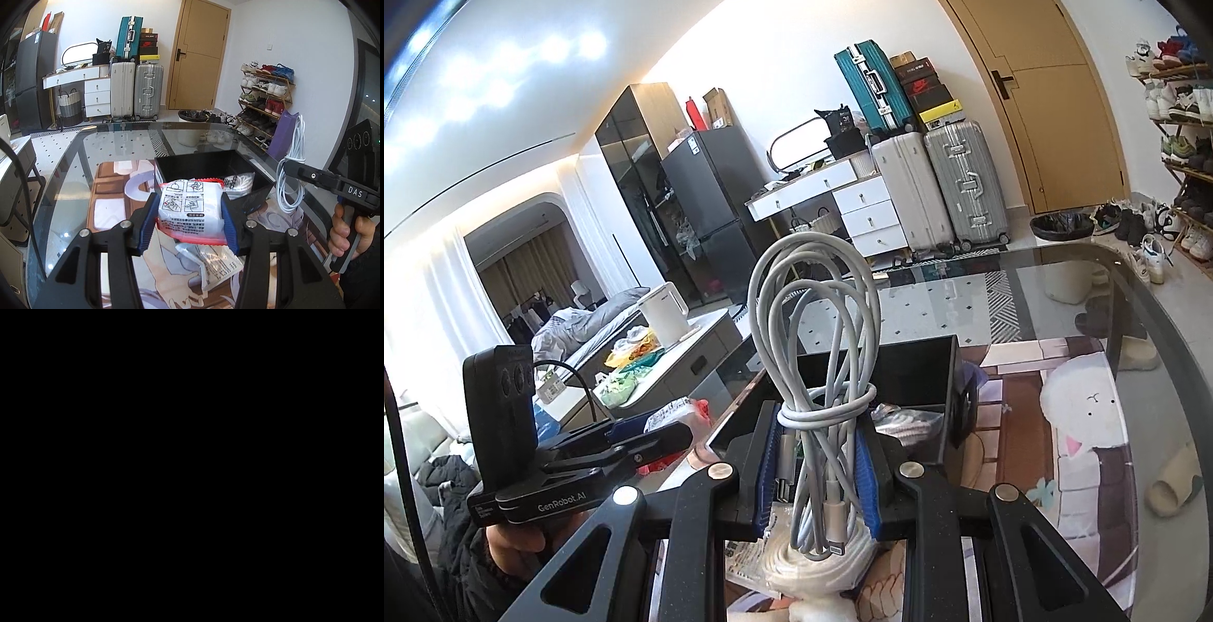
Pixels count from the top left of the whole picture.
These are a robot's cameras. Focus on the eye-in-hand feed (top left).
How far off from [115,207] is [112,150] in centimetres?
20.1

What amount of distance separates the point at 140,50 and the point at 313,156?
92.33 inches

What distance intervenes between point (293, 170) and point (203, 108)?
8.777 feet

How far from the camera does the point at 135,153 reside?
1.229 ft

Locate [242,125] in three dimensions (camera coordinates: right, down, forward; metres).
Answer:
(0.750, -0.455, 1.920)

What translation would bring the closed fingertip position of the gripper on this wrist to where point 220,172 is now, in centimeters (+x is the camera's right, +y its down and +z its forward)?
(7.0, -0.3, 18.7)

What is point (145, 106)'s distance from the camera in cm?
172.0

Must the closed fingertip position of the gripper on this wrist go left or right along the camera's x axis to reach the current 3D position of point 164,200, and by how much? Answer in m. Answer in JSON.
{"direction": "left", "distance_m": 0.018}

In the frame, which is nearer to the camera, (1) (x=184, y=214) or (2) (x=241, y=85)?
(1) (x=184, y=214)

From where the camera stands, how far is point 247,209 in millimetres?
224

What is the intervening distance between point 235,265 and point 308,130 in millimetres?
1598

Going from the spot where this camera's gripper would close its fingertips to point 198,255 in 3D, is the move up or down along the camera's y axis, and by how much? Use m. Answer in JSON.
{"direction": "down", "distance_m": 0.096}

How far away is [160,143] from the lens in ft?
1.460

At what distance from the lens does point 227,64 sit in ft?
6.944

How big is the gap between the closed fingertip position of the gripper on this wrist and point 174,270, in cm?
11.5

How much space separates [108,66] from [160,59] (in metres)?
0.856

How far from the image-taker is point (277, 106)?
125.6cm

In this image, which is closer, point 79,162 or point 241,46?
point 79,162

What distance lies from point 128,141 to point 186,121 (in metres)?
0.836

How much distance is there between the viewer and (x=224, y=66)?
2197 mm

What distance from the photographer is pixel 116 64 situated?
128.5 cm

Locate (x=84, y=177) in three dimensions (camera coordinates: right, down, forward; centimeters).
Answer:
(-23.1, 4.3, 25.8)

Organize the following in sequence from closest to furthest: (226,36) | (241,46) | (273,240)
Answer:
(273,240) < (241,46) < (226,36)

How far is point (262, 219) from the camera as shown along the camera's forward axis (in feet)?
0.783

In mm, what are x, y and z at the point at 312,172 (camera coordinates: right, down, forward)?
(139, 16, 120)

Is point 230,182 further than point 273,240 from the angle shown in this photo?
Yes

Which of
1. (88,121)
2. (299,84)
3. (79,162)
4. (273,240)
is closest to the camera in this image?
(273,240)
